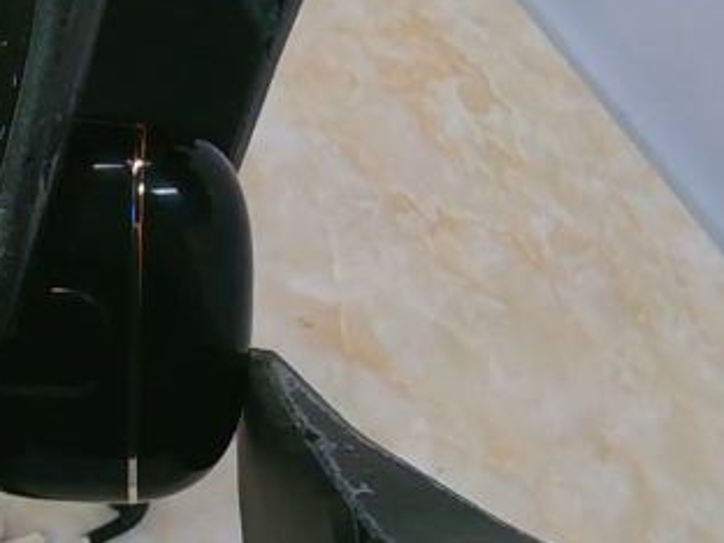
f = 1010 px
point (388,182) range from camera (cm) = 53.8
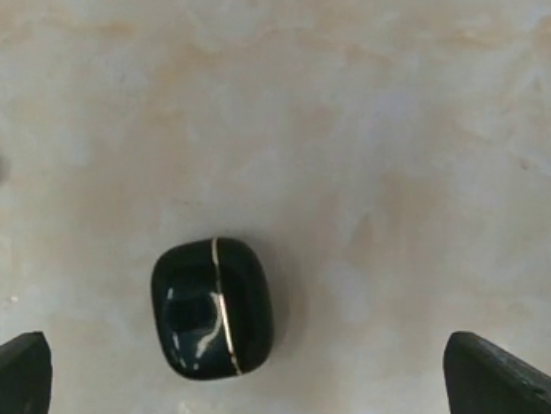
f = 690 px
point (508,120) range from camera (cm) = 26.9
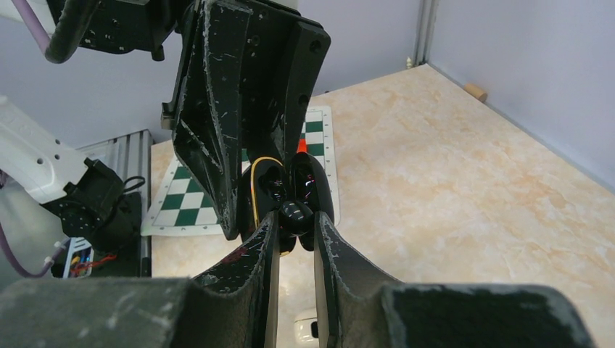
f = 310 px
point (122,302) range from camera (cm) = 3.2
